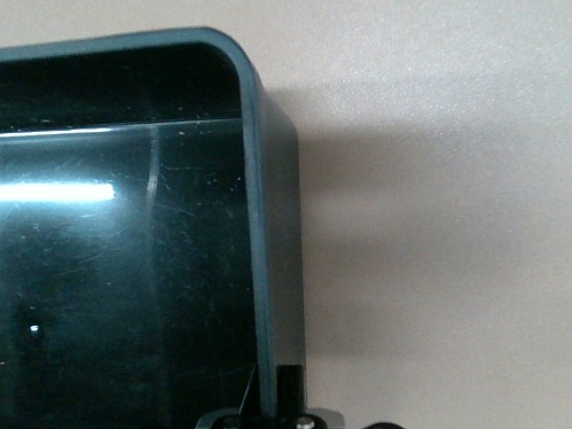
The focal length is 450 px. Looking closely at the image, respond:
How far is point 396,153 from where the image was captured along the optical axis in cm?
20.1

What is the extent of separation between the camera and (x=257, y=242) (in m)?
0.117

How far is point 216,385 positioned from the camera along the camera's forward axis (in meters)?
0.232

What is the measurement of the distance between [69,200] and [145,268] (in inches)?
2.09

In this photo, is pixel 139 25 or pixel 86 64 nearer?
pixel 86 64

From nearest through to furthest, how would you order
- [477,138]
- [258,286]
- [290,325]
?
1. [258,286]
2. [290,325]
3. [477,138]

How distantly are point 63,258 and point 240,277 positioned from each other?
0.319 feet

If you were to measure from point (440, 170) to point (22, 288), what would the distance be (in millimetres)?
228

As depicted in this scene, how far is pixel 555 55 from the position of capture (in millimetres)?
180

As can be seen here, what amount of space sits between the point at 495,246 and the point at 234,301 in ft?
0.422

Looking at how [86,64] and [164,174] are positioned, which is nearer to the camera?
[86,64]

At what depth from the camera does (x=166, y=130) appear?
218 mm

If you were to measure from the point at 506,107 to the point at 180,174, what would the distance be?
0.153 metres

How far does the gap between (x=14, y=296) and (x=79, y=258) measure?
48 mm

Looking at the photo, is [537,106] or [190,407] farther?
[190,407]

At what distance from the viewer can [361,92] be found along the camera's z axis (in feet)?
0.655

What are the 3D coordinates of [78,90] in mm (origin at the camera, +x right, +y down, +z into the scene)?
(-69, -42, 152)

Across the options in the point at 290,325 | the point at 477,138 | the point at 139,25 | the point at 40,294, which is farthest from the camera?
the point at 40,294

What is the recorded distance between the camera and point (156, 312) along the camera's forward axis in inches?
9.20

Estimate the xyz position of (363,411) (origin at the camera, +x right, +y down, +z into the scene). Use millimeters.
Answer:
(41, 103, 228)

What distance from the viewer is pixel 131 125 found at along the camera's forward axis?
22.1cm

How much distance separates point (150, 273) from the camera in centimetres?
23.2

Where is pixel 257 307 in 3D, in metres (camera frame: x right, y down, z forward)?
(-0.008, 0.025, 0.121)
